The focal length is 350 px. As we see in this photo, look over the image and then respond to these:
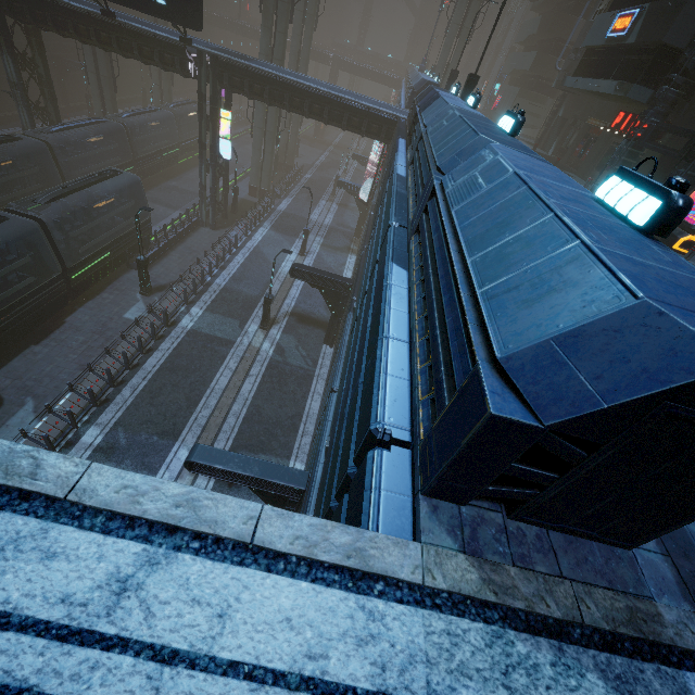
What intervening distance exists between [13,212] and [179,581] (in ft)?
72.9

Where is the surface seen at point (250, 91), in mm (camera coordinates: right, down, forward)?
(-6411, -16869, 22922)

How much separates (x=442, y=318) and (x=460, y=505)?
2.00 meters

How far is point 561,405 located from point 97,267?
2504cm

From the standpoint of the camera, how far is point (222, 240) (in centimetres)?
2741

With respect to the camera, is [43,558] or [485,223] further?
[485,223]

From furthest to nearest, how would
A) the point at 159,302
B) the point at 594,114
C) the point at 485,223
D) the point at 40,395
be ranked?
the point at 594,114 → the point at 159,302 → the point at 40,395 → the point at 485,223

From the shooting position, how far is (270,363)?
20203 millimetres

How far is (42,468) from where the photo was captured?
2.38 m

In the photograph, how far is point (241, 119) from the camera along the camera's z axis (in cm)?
5969

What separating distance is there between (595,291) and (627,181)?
263 centimetres

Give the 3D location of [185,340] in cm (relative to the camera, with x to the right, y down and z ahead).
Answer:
(-924, -40, 1978)

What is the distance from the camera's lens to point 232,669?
1919 mm

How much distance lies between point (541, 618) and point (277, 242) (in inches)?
1245

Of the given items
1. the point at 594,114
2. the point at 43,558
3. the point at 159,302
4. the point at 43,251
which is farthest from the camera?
the point at 594,114

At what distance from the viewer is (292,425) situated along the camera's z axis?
17516 mm

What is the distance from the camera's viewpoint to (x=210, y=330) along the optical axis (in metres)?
20.9

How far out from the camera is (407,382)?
4.24 m

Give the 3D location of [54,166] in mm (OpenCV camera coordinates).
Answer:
(-20015, -12366, 23766)

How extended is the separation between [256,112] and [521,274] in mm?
37027

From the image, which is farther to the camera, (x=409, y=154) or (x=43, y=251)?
(x=43, y=251)

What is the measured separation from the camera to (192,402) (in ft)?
55.7

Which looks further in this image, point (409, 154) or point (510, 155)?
point (409, 154)
